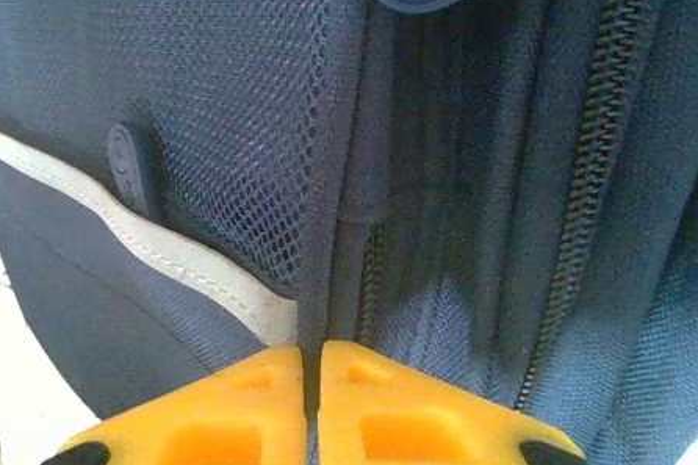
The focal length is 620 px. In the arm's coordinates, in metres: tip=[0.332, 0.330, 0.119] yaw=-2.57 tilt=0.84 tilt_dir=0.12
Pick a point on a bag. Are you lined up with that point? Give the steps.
Bag: at (523, 185)
Spot straight below the gripper: (392, 335)
Offset right in the picture ≈ 0.018 m
Offset up in the picture ≈ 0.028 m
Picture right, in the arm's axes = (cos(yaw), sin(yaw)) = (cos(-2.57), sin(-2.57)) = (-0.841, -0.541)
Picture up, in the arm's axes = (-sin(yaw), cos(yaw)) = (0.541, -0.841)
Move = offset right × picture right + offset up × picture up = 0.018 × (-0.841, -0.541) + 0.028 × (0.541, -0.841) = (0.000, -0.033) m
New position = tip + move = (0.332, 0.330) + (0.000, -0.033) = (0.332, 0.297) m
Length of the move = √(0.000² + (-0.033)²) = 0.033 m
Lined up (within 0.02 m)? 0.033 ≥ 0.02, so no
